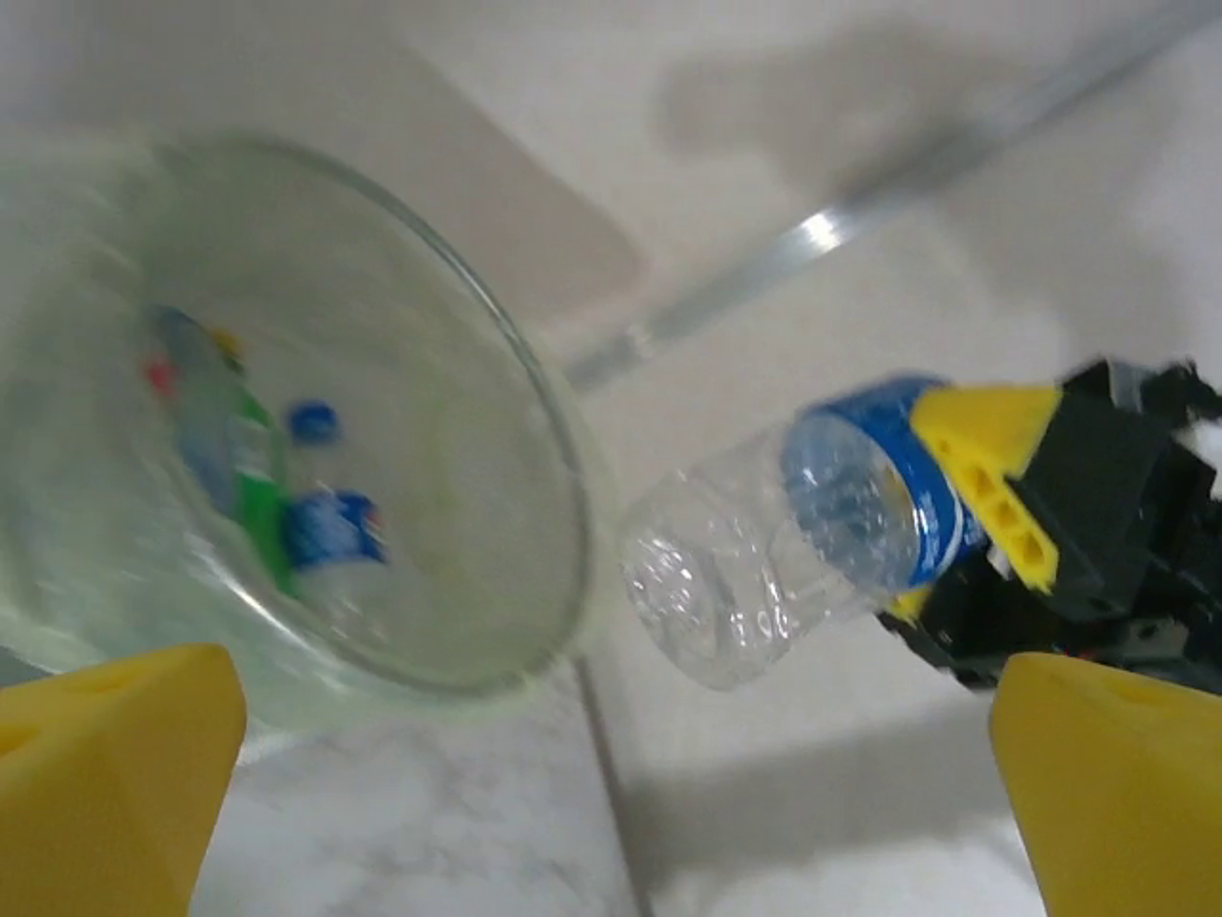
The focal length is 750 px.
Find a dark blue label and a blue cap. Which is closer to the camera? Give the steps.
Dark blue label: pixel (333, 526), depth ≈ 40.7 cm
Blue cap: pixel (312, 419), depth ≈ 45.5 cm
Depths: 40.7 < 45.5
Closer: dark blue label
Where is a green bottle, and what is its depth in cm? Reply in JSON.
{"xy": [256, 444], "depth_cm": 38.3}
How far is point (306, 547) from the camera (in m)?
0.400
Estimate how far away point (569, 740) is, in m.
0.782
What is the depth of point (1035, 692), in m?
0.086
